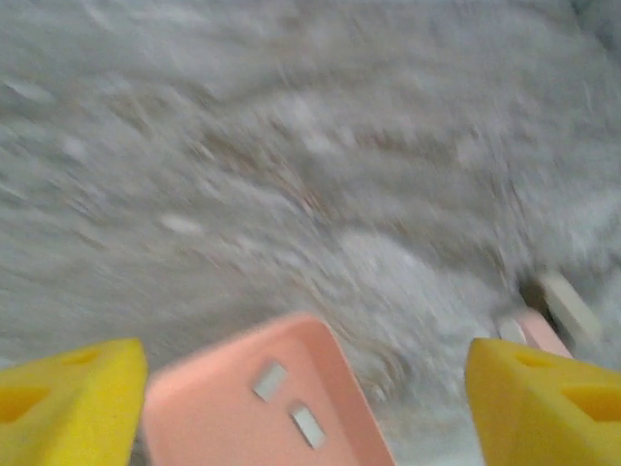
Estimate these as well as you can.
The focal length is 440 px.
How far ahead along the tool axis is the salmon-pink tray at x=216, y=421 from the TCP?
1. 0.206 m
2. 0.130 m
2. 0.130 m
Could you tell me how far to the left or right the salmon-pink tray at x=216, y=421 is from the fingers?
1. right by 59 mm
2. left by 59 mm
2. left by 59 mm
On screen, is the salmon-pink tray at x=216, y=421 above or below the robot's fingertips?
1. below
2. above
1. below
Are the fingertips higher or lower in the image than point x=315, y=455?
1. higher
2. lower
1. higher
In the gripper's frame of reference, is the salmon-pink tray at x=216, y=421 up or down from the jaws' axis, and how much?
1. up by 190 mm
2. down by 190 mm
2. down by 190 mm
